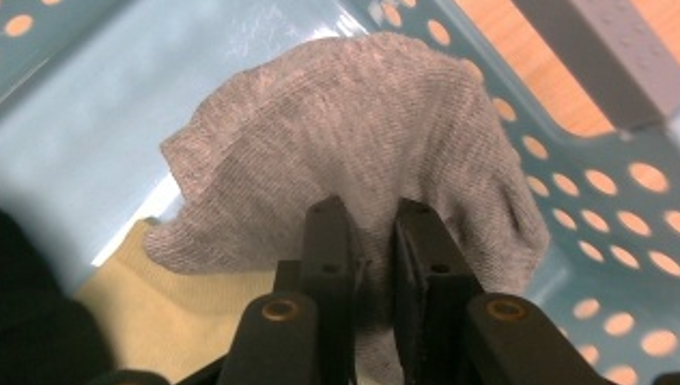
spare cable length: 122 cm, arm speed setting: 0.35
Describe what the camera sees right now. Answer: A black two-finger gripper is at a crumpled grey knit fabric item, with a yellowish cloth beside it in a blue-green plastic basket with holes in its side.
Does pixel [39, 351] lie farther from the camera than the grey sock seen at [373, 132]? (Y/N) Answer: Y
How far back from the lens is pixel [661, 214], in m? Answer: approximately 0.120 m
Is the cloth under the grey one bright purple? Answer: No, the cloth underneath is a yellowish tan.
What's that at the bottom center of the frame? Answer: black gripper fingers
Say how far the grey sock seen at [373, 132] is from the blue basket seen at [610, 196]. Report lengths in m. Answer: approximately 0.075 m
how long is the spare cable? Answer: 122 cm
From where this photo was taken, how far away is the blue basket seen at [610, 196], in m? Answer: approximately 0.132 m
